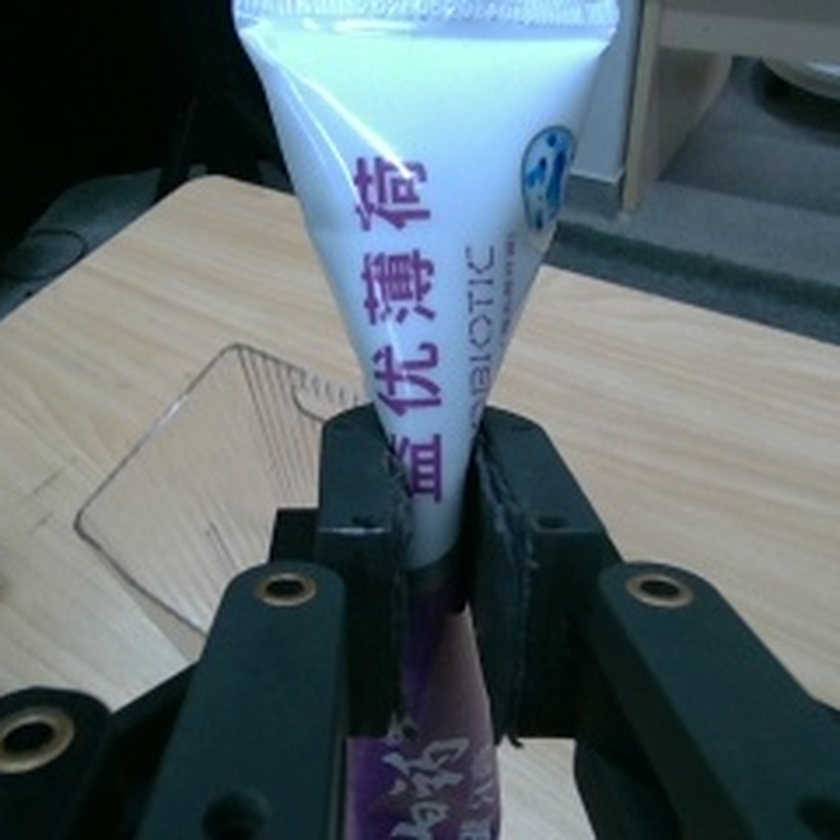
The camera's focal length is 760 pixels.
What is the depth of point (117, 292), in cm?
51.9
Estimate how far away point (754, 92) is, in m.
1.714
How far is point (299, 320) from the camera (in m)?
0.474
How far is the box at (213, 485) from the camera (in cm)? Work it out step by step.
True span ≈ 9.9 cm
Edge pixels: (133, 582), (306, 375)
Apparent span = sqrt((306 - 133)^2 + (582 - 375)^2) = 270 px
Distance = focal length * true span / apparent span = 760 * 9.9 / 270 = 27.9 cm
